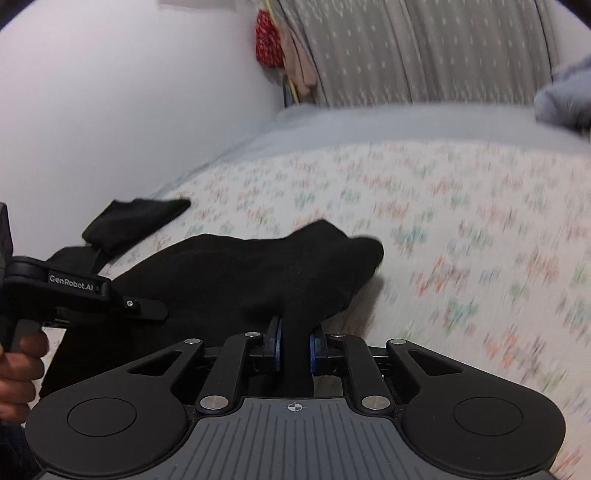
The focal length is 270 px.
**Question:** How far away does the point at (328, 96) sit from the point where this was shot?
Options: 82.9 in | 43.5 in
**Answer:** 82.9 in

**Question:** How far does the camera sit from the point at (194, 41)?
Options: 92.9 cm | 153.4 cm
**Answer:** 153.4 cm

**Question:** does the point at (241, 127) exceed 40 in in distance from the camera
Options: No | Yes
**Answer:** Yes

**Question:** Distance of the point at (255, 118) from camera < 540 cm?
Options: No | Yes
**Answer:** Yes

